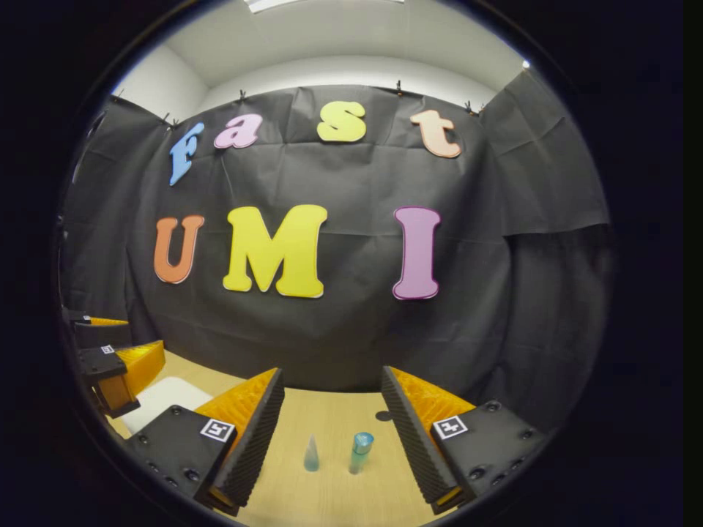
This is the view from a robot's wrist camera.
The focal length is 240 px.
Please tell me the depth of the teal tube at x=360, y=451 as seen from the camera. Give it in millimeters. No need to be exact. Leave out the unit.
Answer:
315
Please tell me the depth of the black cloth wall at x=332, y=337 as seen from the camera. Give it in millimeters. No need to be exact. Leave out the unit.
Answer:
715
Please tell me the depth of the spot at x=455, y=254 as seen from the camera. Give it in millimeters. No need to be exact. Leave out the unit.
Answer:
737
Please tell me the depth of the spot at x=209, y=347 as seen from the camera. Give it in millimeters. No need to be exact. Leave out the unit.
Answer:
737
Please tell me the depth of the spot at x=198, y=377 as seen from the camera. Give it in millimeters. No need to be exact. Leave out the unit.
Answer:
653
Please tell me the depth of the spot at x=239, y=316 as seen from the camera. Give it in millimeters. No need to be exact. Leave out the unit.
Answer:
724
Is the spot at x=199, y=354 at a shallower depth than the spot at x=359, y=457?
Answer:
No
